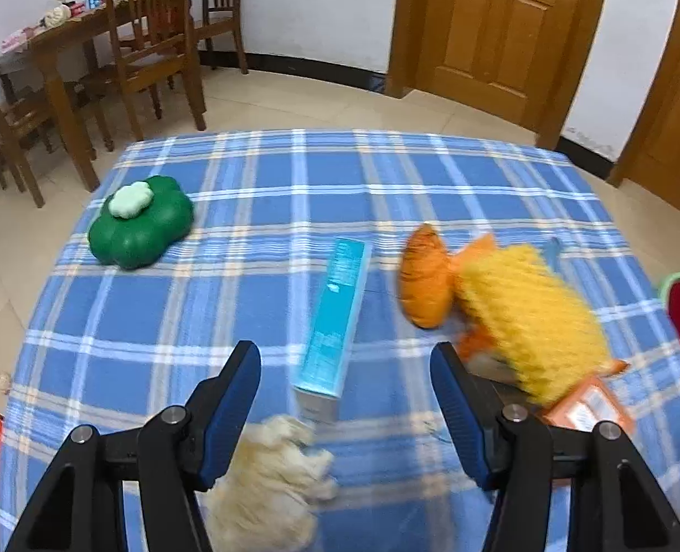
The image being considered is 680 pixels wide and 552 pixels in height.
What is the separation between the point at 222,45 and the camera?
6.099ft

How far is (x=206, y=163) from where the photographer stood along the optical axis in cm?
31.1

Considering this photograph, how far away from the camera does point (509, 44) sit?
4.295 feet

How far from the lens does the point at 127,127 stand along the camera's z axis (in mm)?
1490

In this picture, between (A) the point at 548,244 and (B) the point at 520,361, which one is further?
(A) the point at 548,244

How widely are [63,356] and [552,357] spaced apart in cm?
29.7

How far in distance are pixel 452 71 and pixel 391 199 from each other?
179.6 cm

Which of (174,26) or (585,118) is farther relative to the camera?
(585,118)

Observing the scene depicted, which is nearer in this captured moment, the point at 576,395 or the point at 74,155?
the point at 576,395

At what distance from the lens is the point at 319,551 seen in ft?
0.417

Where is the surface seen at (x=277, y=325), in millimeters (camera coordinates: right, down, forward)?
(-38, 31, 206)

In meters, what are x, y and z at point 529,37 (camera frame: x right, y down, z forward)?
(0.965, -1.214, 1.220)

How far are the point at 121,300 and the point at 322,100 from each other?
67.31 inches

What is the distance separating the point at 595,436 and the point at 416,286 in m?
0.145

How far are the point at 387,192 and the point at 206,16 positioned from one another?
2330mm

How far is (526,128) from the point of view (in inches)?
62.73

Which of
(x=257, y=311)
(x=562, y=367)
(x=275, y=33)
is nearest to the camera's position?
(x=562, y=367)

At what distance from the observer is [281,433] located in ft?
0.446

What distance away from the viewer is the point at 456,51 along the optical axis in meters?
1.491

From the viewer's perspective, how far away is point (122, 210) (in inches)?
8.53

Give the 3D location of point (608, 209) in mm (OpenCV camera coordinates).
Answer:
(1260, -298, 1208)

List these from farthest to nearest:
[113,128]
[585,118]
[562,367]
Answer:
[113,128] > [585,118] > [562,367]

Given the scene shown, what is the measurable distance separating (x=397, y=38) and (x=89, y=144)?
1.595m
